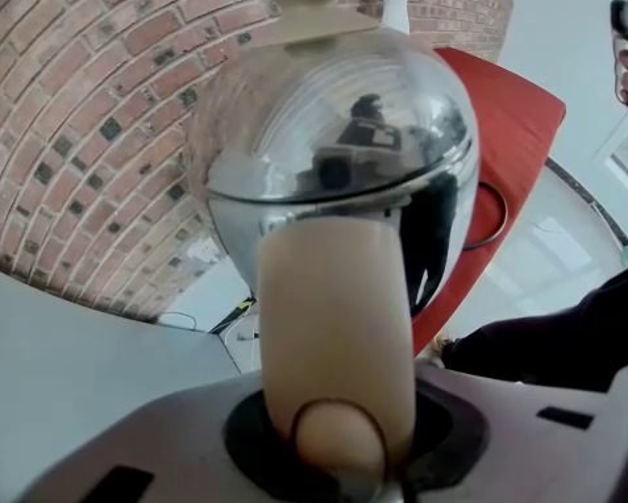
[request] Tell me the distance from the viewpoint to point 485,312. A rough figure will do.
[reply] Point 485,312 sits about 0.71 meters away.
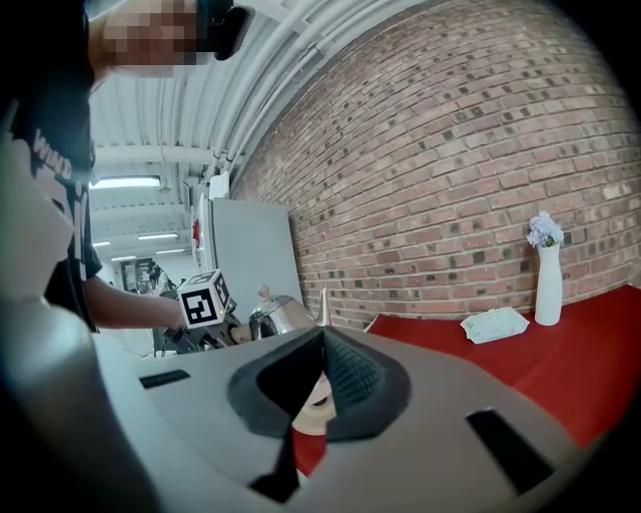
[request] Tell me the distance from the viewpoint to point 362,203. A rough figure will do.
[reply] Point 362,203 sits about 0.70 meters away.
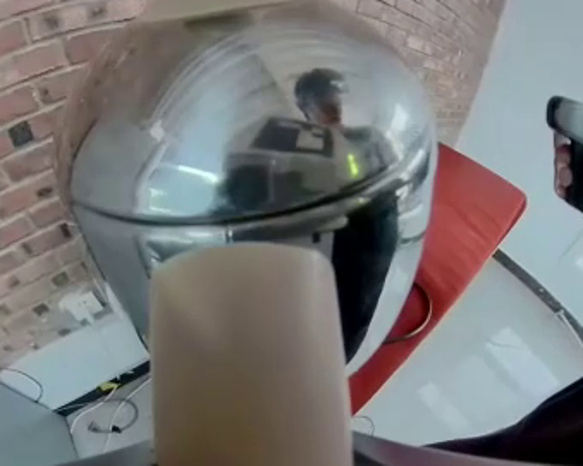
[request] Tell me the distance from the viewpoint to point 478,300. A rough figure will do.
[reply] Point 478,300 sits about 1.30 meters away.
